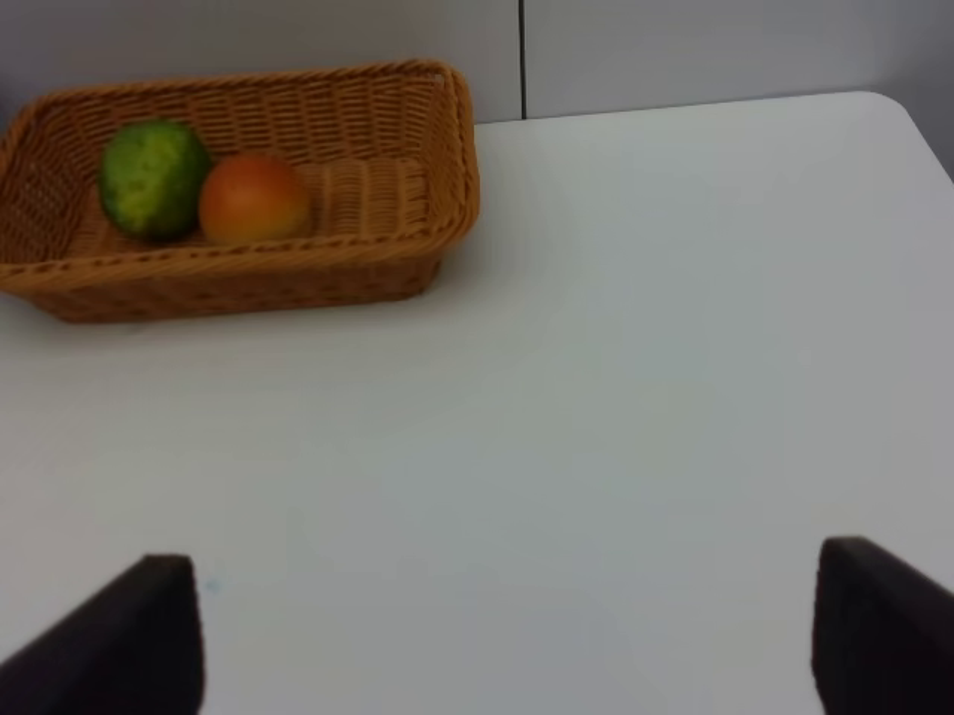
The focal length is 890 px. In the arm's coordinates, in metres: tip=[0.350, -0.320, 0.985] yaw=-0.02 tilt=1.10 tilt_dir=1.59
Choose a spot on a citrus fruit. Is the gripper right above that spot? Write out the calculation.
Citrus fruit: pixel (154, 178)
Spot straight below the gripper: below the image
Offset right in the image ≈ -0.197 m
Offset up in the image ≈ 0.355 m
Image right, in the arm's axes = (cos(yaw), sin(yaw)) = (cos(-0.02), sin(-0.02)) = (1.000, -0.020)
Image up, in the arm's axes = (-sin(yaw), cos(yaw)) = (0.020, 1.000)
Move = offset right * image right + offset up * image up = -0.197 * (1.000, -0.020) + 0.355 * (0.020, 1.000) = (-0.190, 0.359) m
New position = tip + move = (0.350, -0.320) + (-0.190, 0.359) = (0.160, 0.039) m
Distance to move = sqrt((-0.190)^2 + 0.359^2) = 0.406 m
Lined up (within 0.02 m)? 0.406 >= 0.02, so no
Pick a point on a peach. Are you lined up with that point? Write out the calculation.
Peach: pixel (254, 198)
Spot straight below the gripper: below the image
Offset right in the image ≈ -0.142 m
Offset up in the image ≈ 0.343 m
Image right, in the arm's axes = (cos(yaw), sin(yaw)) = (cos(-0.02), sin(-0.02)) = (1.000, -0.020)
Image up, in the arm's axes = (-sin(yaw), cos(yaw)) = (0.020, 1.000)
Move = offset right * image right + offset up * image up = -0.142 * (1.000, -0.020) + 0.343 * (0.020, 1.000) = (-0.135, 0.346) m
New position = tip + move = (0.350, -0.320) + (-0.135, 0.346) = (0.215, 0.026) m
Distance to move = sqrt((-0.135)^2 + 0.346^2) = 0.371 m
Lined up (within 0.02 m)? 0.371 >= 0.02, so no
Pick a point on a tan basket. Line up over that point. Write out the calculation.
Tan basket: pixel (373, 268)
Spot straight below the gripper: below the image
Offset right in the image ≈ -0.076 m
Offset up in the image ≈ 0.303 m
Image right, in the arm's axes = (cos(yaw), sin(yaw)) = (cos(-0.02), sin(-0.02)) = (1.000, -0.020)
Image up, in the arm's axes = (-sin(yaw), cos(yaw)) = (0.020, 1.000)
Move = offset right * image right + offset up * image up = -0.076 * (1.000, -0.020) + 0.303 * (0.020, 1.000) = (-0.070, 0.305) m
New position = tip + move = (0.350, -0.320) + (-0.070, 0.305) = (0.280, -0.015) m
Distance to move = sqrt((-0.070)^2 + 0.305^2) = 0.313 m
Lined up before the move (within 0.02 m)? 0.313 >= 0.02, so no
